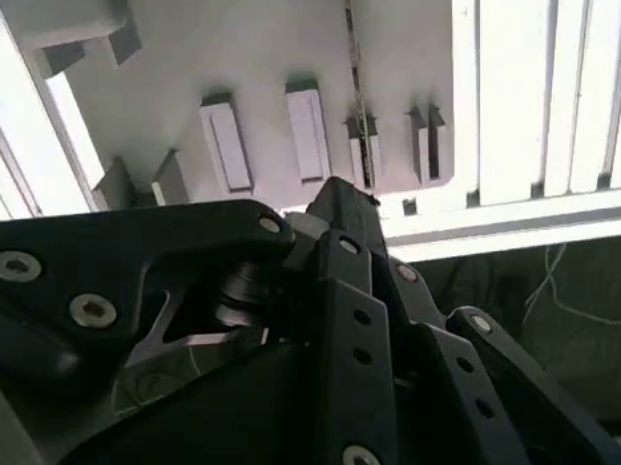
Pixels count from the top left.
**Question:** In terms of distance to the camera, which is greater: the point at column 290, row 359 or the point at column 249, row 176?
**Answer:** the point at column 249, row 176

**Question:** In terms of distance to the camera, which is greater: the point at column 309, row 162 or the point at column 232, row 377?
**Answer:** the point at column 309, row 162

**Question:** In terms of distance to the camera, which is greater: the point at column 386, row 380 or the point at column 579, row 124?
**Answer:** the point at column 579, row 124

**Question:** What is the distance between the point at column 249, row 176 and the point at column 232, row 377, measured point to point? Roughly is fine. Write numbers in words.
**Answer:** twenty-four centimetres

